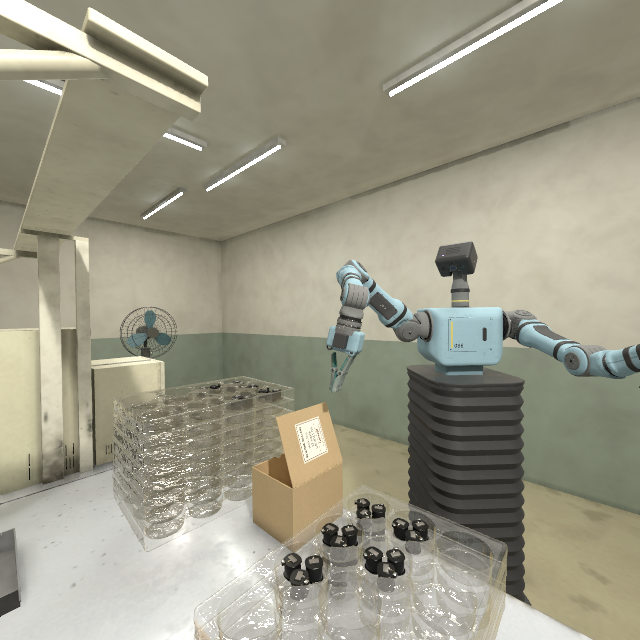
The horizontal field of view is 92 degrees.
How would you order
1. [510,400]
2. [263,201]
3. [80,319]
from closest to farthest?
[510,400] → [80,319] → [263,201]

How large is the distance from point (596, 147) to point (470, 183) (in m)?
0.815

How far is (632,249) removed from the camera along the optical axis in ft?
6.607

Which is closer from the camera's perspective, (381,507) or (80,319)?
(381,507)

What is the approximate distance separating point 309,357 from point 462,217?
7.839 feet

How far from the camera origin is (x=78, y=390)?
42.01 inches

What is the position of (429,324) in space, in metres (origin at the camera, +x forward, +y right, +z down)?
(1.088, 0.385, 0.016)

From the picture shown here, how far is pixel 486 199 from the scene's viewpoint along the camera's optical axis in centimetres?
259.9

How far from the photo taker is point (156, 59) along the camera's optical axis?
342 mm

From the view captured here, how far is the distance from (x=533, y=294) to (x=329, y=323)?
2115 millimetres

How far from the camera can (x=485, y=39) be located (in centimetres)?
149.3

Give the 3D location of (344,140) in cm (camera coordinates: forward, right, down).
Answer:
(243.6, 19.3, -141.5)

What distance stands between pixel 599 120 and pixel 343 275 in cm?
253.4

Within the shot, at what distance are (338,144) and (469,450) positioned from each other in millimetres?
2394

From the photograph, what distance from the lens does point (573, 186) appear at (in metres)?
2.211

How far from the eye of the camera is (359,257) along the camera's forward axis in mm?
3500

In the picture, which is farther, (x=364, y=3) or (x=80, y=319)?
(x=364, y=3)

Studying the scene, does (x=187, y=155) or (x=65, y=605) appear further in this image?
(x=187, y=155)

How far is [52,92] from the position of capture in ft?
6.184

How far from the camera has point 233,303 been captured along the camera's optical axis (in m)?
5.329

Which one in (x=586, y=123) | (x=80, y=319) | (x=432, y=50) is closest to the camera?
(x=80, y=319)

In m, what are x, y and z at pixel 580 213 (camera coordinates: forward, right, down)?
(2.188, 1.844, -0.754)

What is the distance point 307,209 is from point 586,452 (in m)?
3.610
